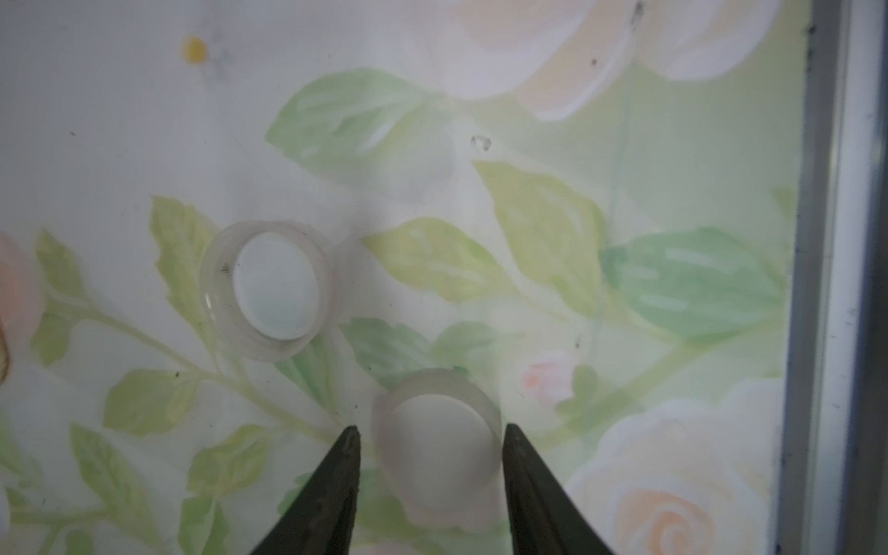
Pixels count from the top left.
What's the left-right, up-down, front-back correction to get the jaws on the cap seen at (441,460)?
0.002 m to the right / 0.003 m down / 0.003 m back.
